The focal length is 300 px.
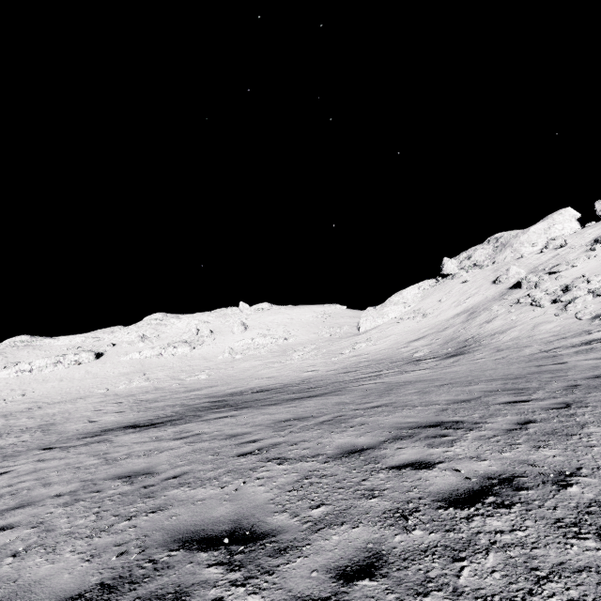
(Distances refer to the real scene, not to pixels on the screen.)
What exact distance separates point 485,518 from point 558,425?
2.95 metres

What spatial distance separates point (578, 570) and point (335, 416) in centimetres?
628

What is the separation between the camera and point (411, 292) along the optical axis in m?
52.6

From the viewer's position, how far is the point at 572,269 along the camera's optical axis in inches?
1108

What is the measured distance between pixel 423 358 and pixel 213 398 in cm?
1657

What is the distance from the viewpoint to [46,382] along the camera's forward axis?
42094 mm

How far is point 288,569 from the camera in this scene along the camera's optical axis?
7.39 ft

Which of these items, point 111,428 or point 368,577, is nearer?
point 368,577

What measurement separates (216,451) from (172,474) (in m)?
1.32

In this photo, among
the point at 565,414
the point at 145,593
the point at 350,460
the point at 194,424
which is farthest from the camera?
the point at 194,424

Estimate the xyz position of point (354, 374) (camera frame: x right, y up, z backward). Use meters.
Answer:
(4.23, -5.77, -23.52)

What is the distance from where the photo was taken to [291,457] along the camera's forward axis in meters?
5.00

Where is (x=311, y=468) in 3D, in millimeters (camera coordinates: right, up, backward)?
(157, -2432, -4359)

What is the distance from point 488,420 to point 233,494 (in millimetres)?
4392

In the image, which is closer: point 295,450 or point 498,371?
point 295,450

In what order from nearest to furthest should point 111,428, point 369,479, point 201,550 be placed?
point 201,550, point 369,479, point 111,428

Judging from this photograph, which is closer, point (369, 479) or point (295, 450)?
point (369, 479)

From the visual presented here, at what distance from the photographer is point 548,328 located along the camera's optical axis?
818 inches

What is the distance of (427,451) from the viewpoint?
14.0 ft

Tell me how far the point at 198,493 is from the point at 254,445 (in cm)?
234

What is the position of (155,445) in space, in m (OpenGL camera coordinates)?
(-4.16, -4.16, -8.61)

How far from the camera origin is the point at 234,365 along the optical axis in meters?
41.8

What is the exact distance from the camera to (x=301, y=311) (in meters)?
65.8
